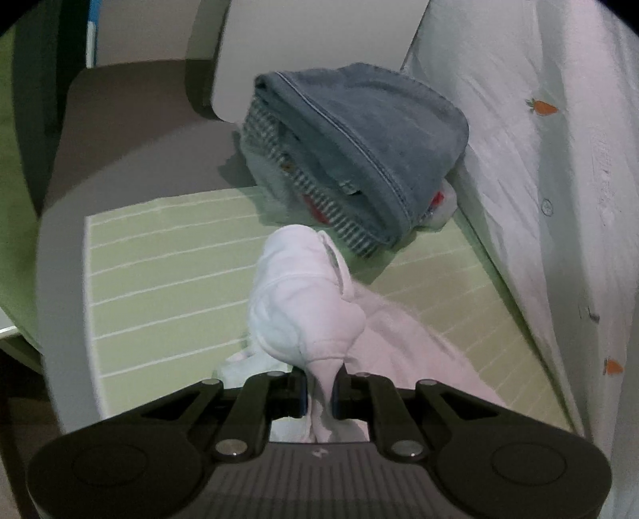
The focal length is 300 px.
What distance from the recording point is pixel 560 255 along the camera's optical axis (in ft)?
1.244

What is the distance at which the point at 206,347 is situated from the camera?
0.858 ft

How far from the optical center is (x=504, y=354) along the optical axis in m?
0.398

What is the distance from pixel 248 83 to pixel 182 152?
171 millimetres

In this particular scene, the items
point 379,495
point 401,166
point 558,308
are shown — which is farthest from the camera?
point 558,308

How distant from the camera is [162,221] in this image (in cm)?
31.2

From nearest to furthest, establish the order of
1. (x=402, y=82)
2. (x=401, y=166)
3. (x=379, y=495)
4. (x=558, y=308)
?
(x=379, y=495) → (x=401, y=166) → (x=402, y=82) → (x=558, y=308)

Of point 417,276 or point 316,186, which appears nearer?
point 316,186

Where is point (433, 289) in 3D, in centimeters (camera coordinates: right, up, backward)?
(16.2, -0.1, -40.8)

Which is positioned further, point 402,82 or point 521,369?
point 521,369

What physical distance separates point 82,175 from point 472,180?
0.634 m

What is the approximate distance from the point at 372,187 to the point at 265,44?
0.340 m

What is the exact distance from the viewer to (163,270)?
283 mm

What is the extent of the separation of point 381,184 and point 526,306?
353 millimetres

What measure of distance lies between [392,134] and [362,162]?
2.46 inches

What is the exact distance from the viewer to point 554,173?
0.355 meters

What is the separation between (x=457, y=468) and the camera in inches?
1.93

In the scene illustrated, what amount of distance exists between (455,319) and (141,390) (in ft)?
1.301

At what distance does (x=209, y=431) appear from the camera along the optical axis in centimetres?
6.7

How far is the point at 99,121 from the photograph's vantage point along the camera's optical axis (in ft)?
1.182

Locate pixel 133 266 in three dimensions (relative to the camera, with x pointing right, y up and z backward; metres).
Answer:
(-0.200, 0.024, -0.272)

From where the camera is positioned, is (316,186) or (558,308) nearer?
(316,186)

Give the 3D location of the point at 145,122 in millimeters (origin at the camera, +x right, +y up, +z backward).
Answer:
(-305, 289, -390)
